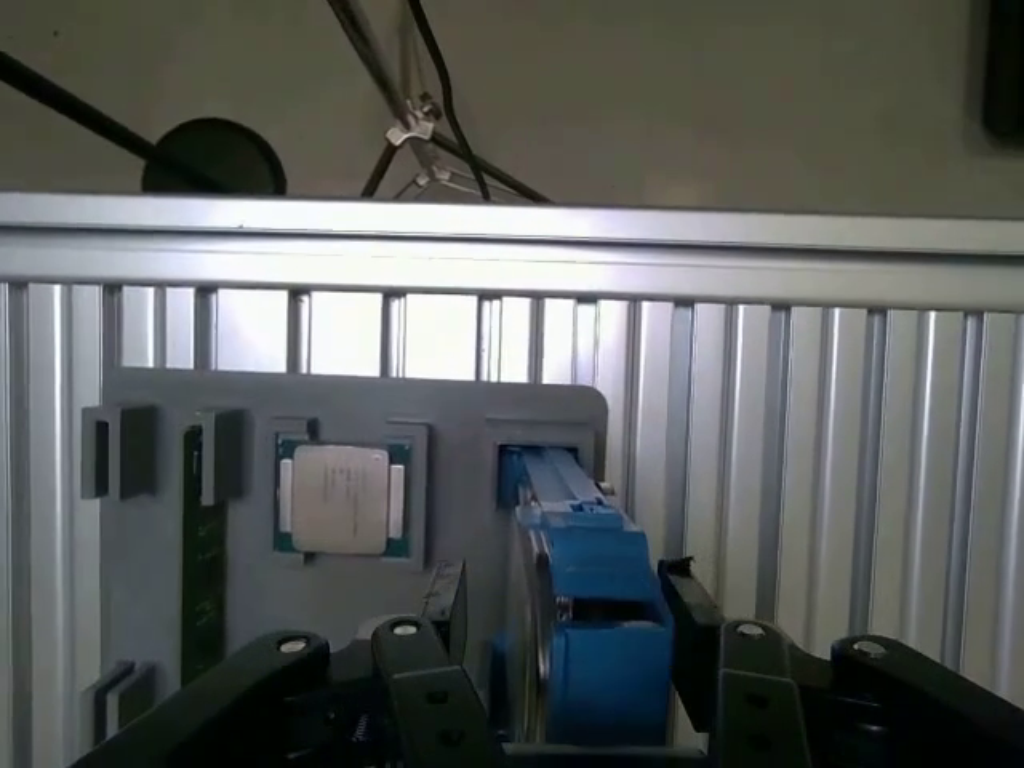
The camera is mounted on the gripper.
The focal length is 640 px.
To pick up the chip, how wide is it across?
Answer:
Approx. 5.1 cm
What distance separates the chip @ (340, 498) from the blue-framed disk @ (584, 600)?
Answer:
Approx. 15.1 cm
